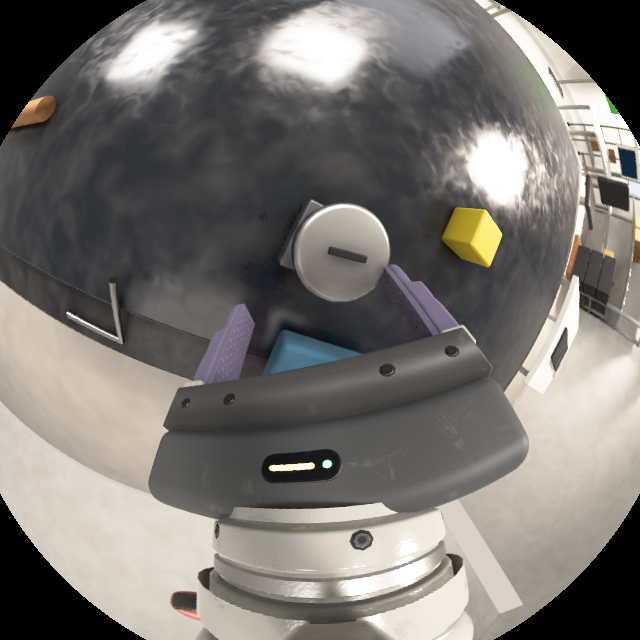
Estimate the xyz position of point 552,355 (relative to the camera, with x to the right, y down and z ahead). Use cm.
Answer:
(134.0, 20.5, 73.9)

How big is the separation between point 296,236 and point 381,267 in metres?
0.06

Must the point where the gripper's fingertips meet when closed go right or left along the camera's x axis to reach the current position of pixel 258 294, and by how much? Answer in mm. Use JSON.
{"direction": "left", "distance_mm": 54}

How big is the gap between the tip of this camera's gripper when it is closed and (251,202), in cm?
10.2

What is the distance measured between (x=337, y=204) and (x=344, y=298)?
0.199 feet

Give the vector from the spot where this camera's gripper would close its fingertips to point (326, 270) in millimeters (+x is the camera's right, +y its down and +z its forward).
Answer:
(8, -14, -19)

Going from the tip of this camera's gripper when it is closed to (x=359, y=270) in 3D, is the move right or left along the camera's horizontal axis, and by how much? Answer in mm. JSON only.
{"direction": "right", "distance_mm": 29}

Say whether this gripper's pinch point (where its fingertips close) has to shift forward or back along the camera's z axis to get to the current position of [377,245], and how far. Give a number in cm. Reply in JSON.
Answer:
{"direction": "back", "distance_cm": 1.8}

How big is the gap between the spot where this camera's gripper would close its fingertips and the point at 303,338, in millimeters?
76

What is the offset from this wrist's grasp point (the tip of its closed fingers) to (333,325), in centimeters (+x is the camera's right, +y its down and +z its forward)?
(1.8, 2.2, 8.3)

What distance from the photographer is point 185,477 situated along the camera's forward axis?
0.137ft

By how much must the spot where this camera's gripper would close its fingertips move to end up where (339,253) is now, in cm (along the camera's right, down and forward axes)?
(1.5, -2.3, -2.5)

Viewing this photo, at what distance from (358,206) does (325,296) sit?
0.201 feet

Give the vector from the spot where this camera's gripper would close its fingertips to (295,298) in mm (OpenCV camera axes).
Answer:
(-20, -4, 59)

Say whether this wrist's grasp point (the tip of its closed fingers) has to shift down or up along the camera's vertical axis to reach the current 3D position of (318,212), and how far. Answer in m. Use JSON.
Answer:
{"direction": "up", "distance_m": 0.046}

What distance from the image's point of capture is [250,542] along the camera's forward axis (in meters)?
0.02

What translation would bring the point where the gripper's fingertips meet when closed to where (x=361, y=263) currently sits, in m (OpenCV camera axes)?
(0.030, -0.020, -0.015)

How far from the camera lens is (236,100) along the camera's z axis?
114 mm

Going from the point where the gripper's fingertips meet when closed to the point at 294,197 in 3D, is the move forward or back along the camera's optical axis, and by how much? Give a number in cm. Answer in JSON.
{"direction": "forward", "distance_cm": 1.9}

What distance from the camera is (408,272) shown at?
0.752ft
